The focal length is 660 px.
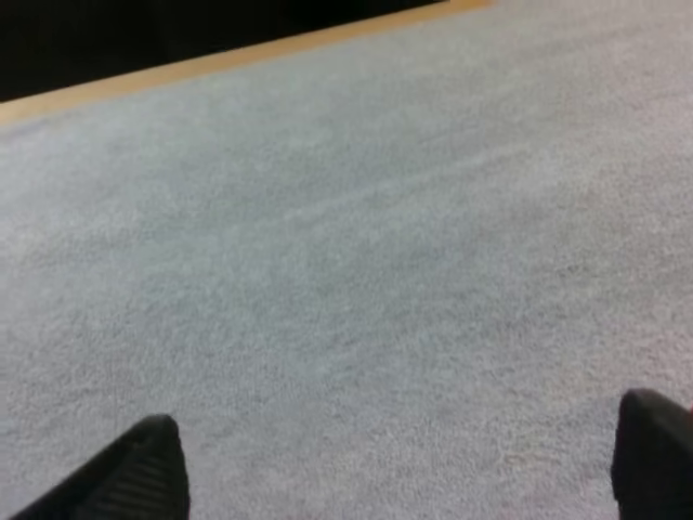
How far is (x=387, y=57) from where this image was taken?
1.681 ft

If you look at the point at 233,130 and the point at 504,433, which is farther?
the point at 233,130

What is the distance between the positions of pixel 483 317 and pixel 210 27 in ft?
1.390

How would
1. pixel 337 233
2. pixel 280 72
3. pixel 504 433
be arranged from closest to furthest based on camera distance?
1. pixel 504 433
2. pixel 337 233
3. pixel 280 72

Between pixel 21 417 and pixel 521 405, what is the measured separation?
225mm

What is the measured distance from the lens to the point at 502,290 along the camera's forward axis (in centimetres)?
31.7

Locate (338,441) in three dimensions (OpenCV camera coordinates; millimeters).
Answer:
(-9, 69, 269)

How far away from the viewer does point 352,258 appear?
348 millimetres

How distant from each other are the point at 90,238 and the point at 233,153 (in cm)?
10.8

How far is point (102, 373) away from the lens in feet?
1.041

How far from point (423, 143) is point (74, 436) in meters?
0.258

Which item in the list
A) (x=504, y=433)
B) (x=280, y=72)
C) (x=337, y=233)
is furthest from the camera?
(x=280, y=72)

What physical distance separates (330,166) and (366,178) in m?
0.029

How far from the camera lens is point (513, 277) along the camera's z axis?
0.322 meters

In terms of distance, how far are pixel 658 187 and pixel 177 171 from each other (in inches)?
11.66

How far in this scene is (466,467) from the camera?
0.253m

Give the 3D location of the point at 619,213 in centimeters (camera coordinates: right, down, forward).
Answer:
(13.5, -3.0, 34.5)

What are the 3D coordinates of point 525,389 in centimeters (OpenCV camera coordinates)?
(6.9, 4.9, 27.5)

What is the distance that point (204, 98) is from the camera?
1.692 feet

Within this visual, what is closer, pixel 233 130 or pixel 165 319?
pixel 165 319

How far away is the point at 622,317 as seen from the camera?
0.968 ft

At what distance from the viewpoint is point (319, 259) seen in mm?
351

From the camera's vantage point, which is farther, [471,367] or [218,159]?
[218,159]
